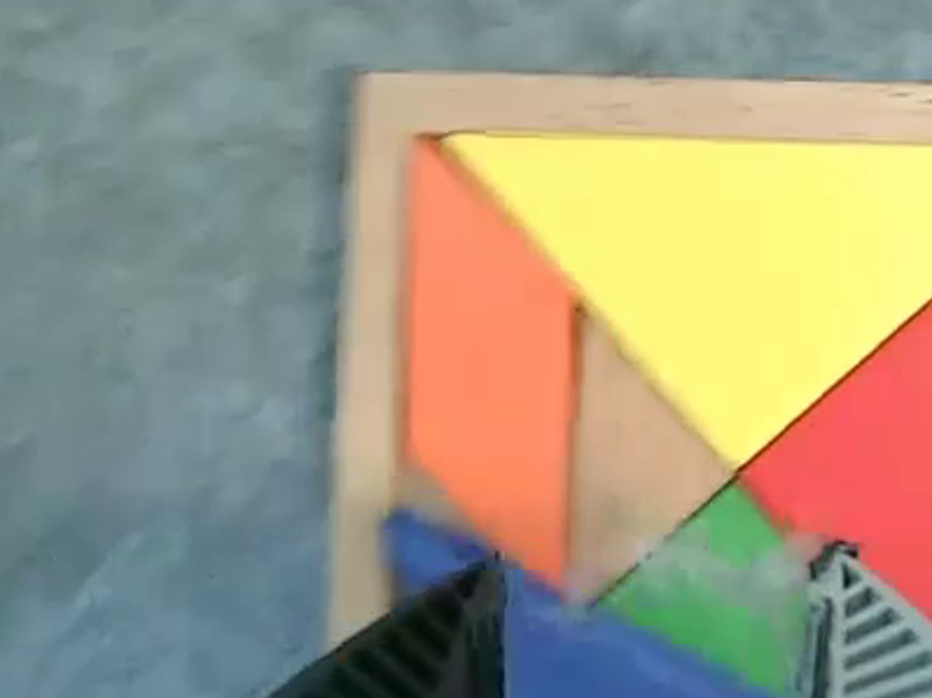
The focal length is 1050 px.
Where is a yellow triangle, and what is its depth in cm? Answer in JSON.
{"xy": [750, 267], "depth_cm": 16.2}
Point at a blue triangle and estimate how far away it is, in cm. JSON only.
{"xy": [603, 694], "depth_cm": 16.3}
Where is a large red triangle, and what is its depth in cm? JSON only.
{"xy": [930, 461], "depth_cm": 15.8}
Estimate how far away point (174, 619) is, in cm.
17.9
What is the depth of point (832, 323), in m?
0.16
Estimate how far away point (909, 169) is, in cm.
16.0
